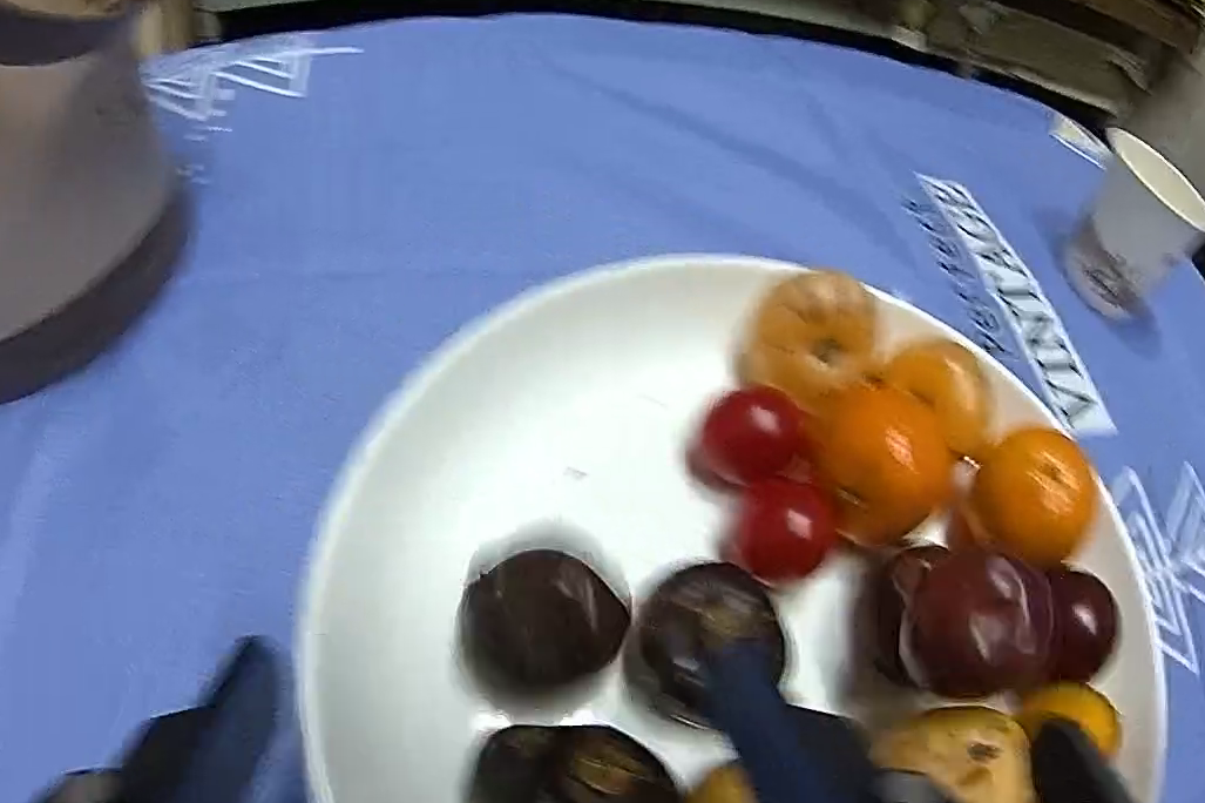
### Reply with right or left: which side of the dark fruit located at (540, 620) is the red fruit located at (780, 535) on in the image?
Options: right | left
right

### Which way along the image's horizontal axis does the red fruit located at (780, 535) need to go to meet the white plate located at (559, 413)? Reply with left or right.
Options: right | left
left

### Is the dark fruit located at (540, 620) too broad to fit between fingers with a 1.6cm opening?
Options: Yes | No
Yes

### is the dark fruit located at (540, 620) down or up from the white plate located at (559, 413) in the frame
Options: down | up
down

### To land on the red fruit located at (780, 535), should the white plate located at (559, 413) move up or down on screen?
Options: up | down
down

